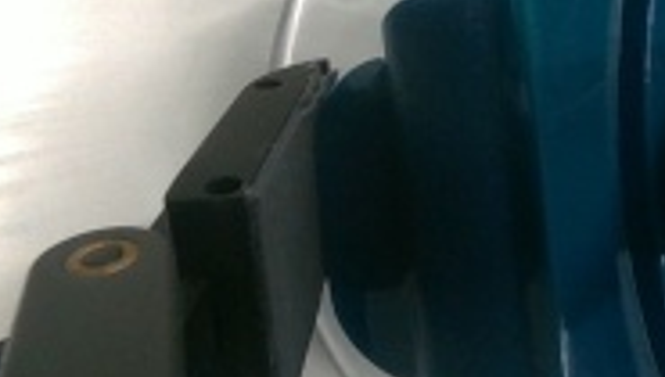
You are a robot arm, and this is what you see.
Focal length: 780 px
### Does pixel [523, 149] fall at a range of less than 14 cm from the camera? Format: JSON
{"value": true}

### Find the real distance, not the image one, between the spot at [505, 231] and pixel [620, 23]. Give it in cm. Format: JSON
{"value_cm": 2.9}

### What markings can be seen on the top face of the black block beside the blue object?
Two dark round holes

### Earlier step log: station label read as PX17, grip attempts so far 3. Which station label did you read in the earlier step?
The station label read earlier was PX17.

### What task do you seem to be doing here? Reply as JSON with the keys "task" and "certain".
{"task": "possibly gripping or approaching a blue object", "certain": false}

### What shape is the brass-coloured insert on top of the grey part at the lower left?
A round ring

